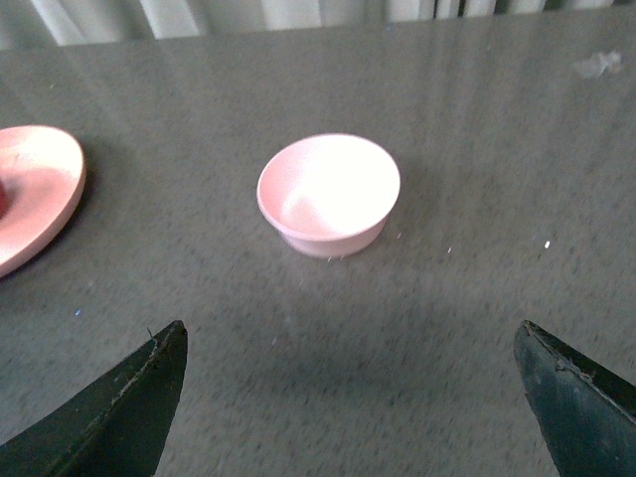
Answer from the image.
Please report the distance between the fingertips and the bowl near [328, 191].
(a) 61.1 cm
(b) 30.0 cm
b
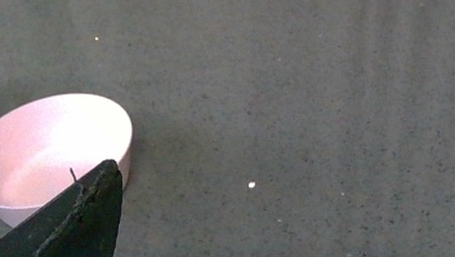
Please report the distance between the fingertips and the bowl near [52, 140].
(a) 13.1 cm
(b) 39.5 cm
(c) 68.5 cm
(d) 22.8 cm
b
